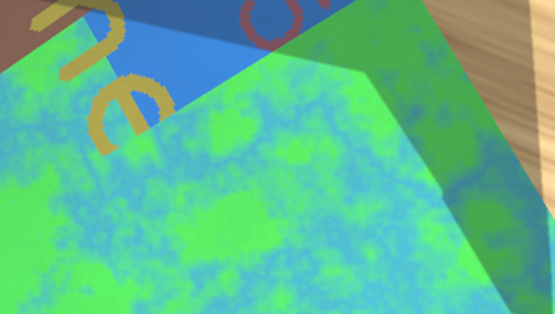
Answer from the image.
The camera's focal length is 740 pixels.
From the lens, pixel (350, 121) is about 142 mm away.
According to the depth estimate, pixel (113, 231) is 152 mm from the camera.
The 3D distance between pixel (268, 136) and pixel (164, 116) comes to 22 mm.
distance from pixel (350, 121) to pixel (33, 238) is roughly 72 mm
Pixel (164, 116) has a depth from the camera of 148 mm.
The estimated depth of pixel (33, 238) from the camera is 155 mm.
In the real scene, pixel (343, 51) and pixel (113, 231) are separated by 59 mm, point to point.
